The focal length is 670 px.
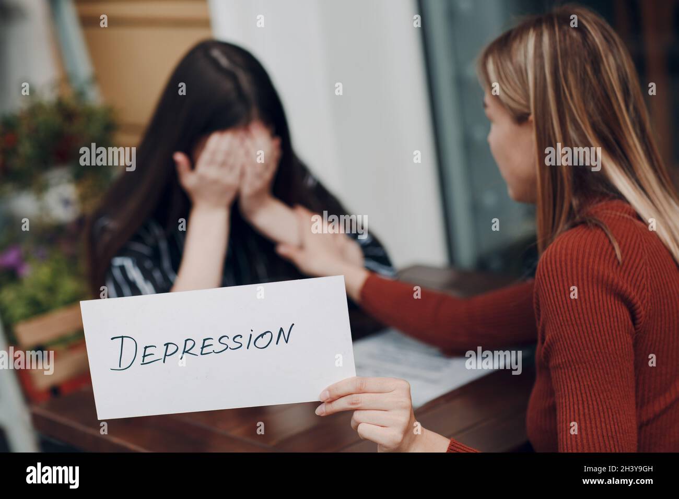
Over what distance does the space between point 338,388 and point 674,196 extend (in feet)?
1.68

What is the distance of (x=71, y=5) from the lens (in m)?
3.16

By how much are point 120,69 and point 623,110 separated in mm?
2863

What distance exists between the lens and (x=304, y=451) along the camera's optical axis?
0.92 m

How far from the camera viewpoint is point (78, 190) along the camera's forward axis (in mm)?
2555

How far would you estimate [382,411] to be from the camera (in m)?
0.73

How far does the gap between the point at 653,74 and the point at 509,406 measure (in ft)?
7.71

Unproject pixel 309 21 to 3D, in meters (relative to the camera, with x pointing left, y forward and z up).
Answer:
(0.11, 2.36, 0.81)

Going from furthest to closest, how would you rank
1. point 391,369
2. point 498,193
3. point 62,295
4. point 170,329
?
1. point 498,193
2. point 62,295
3. point 391,369
4. point 170,329

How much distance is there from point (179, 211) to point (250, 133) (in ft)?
0.73

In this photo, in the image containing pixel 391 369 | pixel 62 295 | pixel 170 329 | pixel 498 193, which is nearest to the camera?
pixel 170 329

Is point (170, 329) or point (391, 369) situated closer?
point (170, 329)

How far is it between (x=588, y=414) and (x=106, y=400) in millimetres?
528

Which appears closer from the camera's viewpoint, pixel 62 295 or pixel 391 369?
pixel 391 369

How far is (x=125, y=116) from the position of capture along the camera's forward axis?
3.28 meters

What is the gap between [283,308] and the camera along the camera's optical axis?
73 centimetres

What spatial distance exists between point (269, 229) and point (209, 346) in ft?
2.22

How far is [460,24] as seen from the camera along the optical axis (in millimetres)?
2488

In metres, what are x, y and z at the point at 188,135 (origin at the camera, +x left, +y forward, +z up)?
(0.29, 1.29, 0.22)

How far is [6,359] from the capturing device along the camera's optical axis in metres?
1.95

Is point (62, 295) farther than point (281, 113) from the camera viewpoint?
Yes

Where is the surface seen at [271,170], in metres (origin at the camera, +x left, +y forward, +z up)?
(0.14, 1.36, 0.16)

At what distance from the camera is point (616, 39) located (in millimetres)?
853
